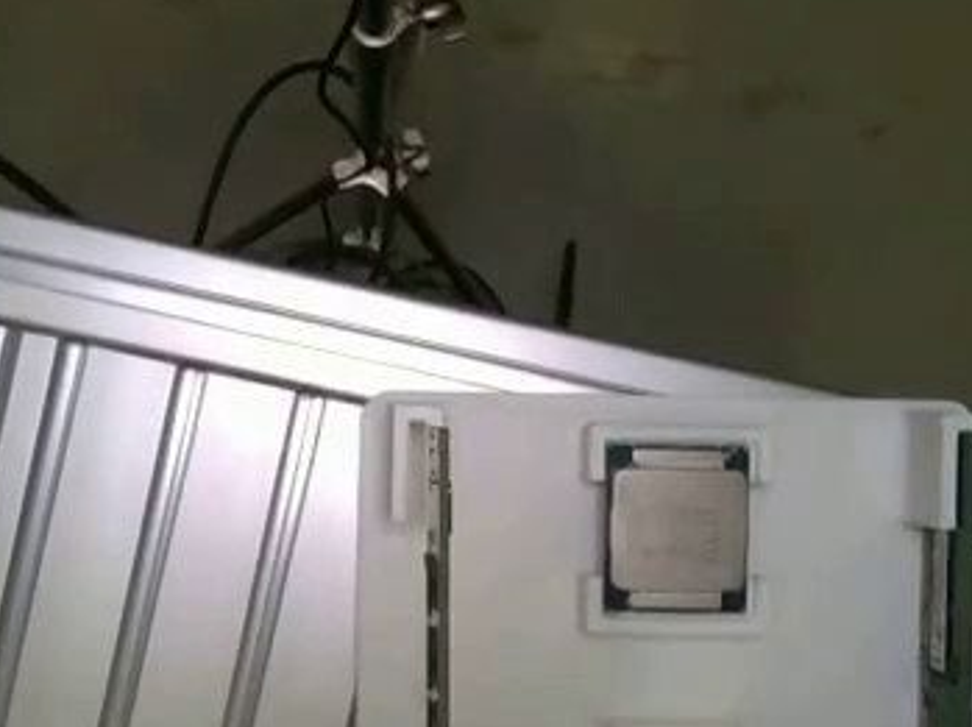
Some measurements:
Can you estimate how wide the silver processor chip located at (x=678, y=508) actually is?
[A] 2 cm
[B] 4 cm
B
What's the distance from my viewpoint to the silver processor chip located at (x=678, y=508)?
[A] 48 cm
[B] 94 cm
[C] 34 cm
[D] 67 cm
C
